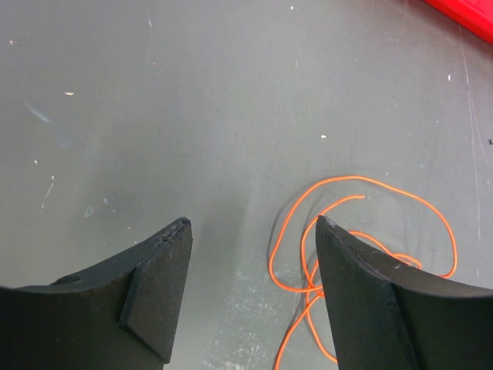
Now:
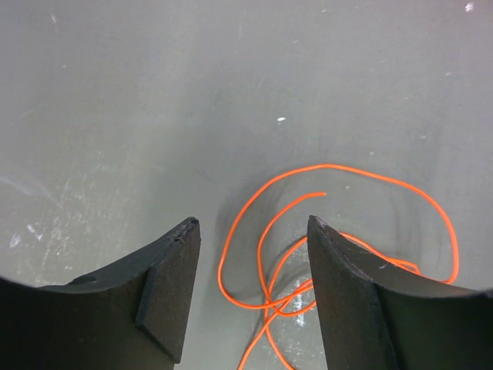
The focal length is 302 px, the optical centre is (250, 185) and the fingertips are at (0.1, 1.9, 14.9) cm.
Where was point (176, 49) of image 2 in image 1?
[248, 68]
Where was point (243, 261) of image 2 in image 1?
[290, 250]
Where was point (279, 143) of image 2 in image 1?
[321, 156]
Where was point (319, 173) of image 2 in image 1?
[350, 183]
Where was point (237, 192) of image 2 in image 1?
[288, 191]
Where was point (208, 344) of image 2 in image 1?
[256, 325]
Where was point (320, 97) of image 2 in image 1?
[351, 124]
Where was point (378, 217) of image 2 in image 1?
[392, 222]
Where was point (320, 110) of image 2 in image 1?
[352, 134]
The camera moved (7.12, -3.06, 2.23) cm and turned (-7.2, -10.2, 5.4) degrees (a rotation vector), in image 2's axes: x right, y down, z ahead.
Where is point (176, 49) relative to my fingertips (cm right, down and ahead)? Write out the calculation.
In image 1: (248, 68)
Lens distortion: small
Corrected for the turn = (248, 68) rotated by (7.2, 10.2, -5.4) degrees = (290, 18)
Shift in x = 290 − 176 = 114 px
Pixels from centre = 290 − 250 = 40 px
Depth = (focal length × move right − pixels from centre × move ahead) ÷ shift = (302 × 7.12 − 40 × 2.23) ÷ 114 = (2150.24 − 89.2) ÷ 114 = 2061.04 ÷ 114 = 18.1 cm
Right of the camera = (x − centre x) × depth ÷ focal length = (176 − 250) × 18.1 ÷ 302 = -4.4 cm
Down from the camera = (y − centre y) × depth ÷ focal length = (49 − 185) × 18.1 ÷ 302 = -8.2 cm
From the fingertips = (right, down, depth) − fingertips = (-4.4, -8.2, 18.1) − (0.1, 1.9, 14.9) = (-4.5, -10.1, 3.2) cm
If I closed now, would that point be between the fingertips? no
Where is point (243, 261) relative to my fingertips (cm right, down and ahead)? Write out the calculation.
In image 1: (290, 250)
Lens distortion: small
Corrected for the turn = (290, 250) rotated by (7.2, 10.2, -5.4) degrees = (350, 206)
Shift in x = 350 − 243 = 107 px
Pixels from centre = 350 − 250 = 100 px
Depth = (focal length × move right − pixels from centre × move ahead) ÷ shift = (302 × 7.12 − 100 × 2.23) ÷ 107 = (2150.24 − 223) ÷ 107 = 1927.24 ÷ 107 = 18.0 cm
Right of the camera = (x − centre x) × depth ÷ focal length = (243 − 250) × 18.0 ÷ 302 = -0.4 cm
Down from the camera = (y − centre y) × depth ÷ focal length = (261 − 185) × 18.0 ÷ 302 = 4.5 cm
From the fingertips = (right, down, depth) − fingertips = (-0.4, 4.5, 18.0) − (0.1, 1.9, 14.9) = (-0.5, 2.6, 3.1) cm
If I closed now, would that point be between the fingertips? no
